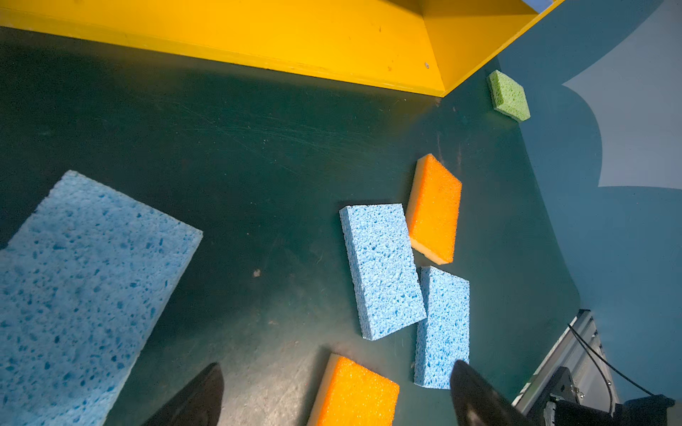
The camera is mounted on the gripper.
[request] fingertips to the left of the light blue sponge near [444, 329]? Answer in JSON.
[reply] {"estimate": true}
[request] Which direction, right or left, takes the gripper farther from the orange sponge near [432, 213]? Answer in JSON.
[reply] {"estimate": "left"}
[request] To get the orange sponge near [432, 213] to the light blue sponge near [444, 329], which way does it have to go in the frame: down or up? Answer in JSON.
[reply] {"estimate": "down"}
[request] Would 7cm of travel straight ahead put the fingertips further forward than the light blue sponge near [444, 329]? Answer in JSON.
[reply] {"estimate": false}
